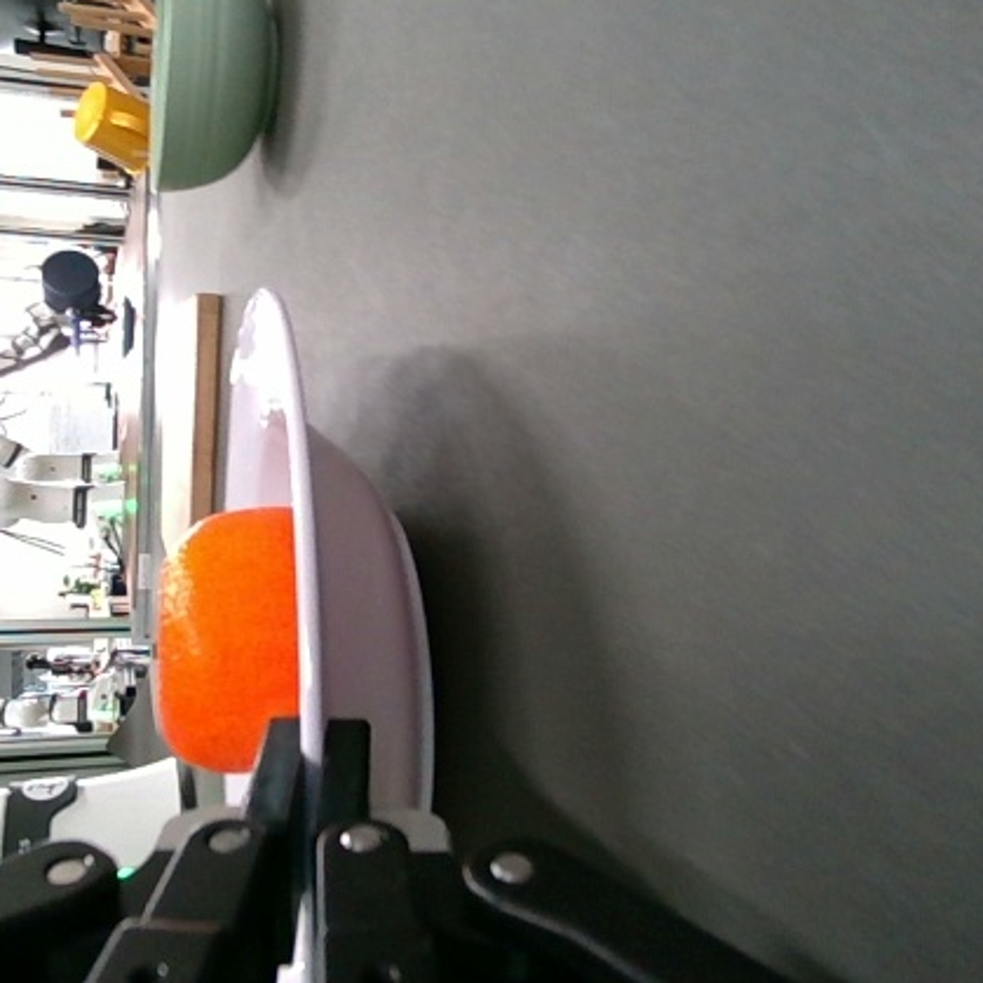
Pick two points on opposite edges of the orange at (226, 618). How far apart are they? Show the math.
Actual span ≈ 5.9 cm
Edges: (226, 512), (226, 770)
Span in the image = 770 − 512 = 258 px
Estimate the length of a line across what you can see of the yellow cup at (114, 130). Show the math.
Actual span ≈ 6.2 cm
Edges: (103, 153), (131, 97)
Span in the image = √((131 − 103)² + (153 − 97)²) = 63 px
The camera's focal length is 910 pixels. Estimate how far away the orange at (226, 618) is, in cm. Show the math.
Depth = focal length × actual span ÷ span in the image = 910 × 5.9 ÷ 258 = 20.8 cm
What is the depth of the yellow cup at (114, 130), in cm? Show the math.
Depth = focal length × actual span ÷ span in the image = 910 × 6.2 ÷ 63 = 89.6 cm
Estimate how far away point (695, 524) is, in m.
0.13
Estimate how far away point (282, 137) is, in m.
0.43
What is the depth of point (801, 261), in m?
0.11
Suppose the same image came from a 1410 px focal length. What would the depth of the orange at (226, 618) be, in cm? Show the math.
Depth = focal length × actual span ÷ span in the image = 1410 × 5.9 ÷ 258 = 32.2 cm
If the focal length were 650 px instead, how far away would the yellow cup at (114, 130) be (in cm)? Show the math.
Depth = focal length × actual span ÷ span in the image = 650 × 6.2 ÷ 63 = 64.0 cm
